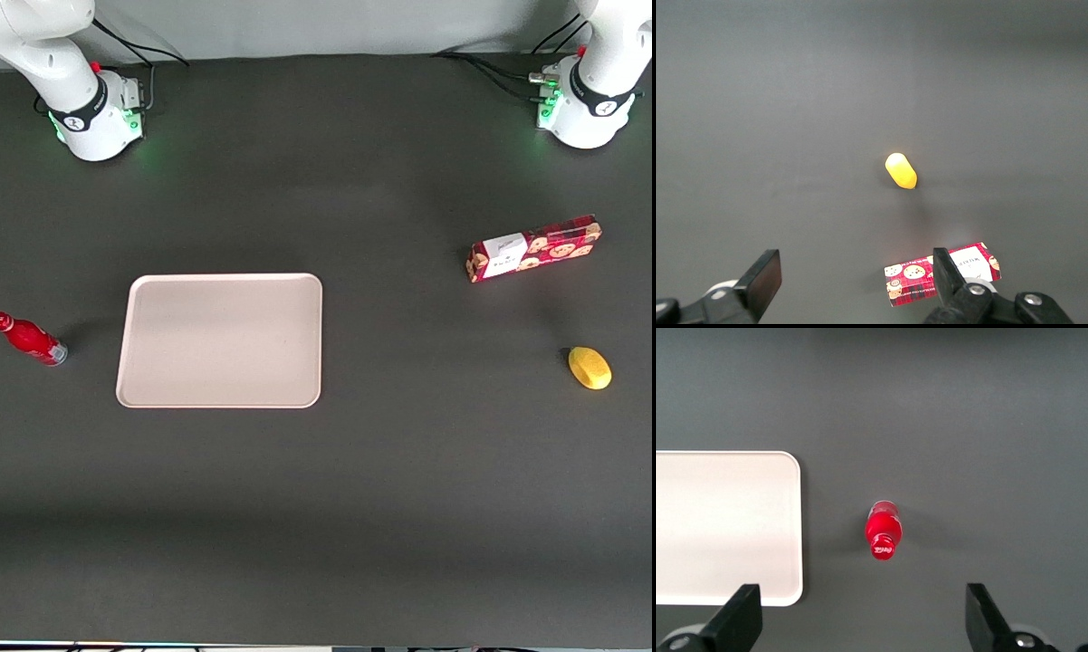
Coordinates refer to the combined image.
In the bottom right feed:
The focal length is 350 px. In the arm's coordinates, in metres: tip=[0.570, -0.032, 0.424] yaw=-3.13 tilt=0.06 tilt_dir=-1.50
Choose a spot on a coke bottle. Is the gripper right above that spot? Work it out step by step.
Coke bottle: pixel (884, 529)
Spot straight below the gripper: (878, 484)
Error right in the image ≈ 0.010 m
Error up in the image ≈ -0.041 m
Image right, in the arm's axes = (cos(yaw), sin(yaw)) = (cos(-3.13), sin(-3.13)) = (-1.000, -0.012)
Image up, in the arm's axes = (-sin(yaw), cos(yaw)) = (0.012, -1.000)
Move = error right × image right + error up × image up = 0.010 × (-1.000, -0.012) + (-0.041) × (0.012, -1.000) = (-0.010, 0.041) m
New position = tip + move = (0.570, -0.032) + (-0.010, 0.041) = (0.560, 0.009) m
Length of the move = √((-0.010)² + 0.041²) = 0.042 m
Lined up (within 0.02 m)? 0.042 ≥ 0.02, so no
